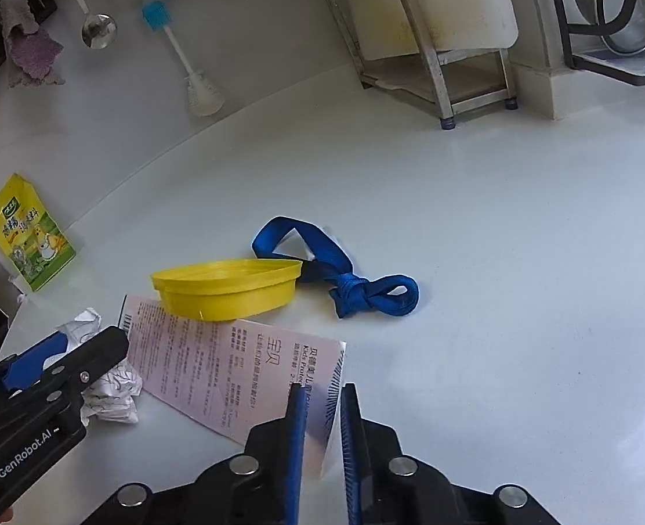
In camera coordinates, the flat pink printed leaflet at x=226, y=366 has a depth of 145 mm.
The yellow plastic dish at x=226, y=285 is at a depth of 134 mm.
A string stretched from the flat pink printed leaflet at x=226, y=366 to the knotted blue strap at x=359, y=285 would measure 69 mm.
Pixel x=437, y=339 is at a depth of 141 mm.
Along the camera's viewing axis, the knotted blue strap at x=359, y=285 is 159 mm out.
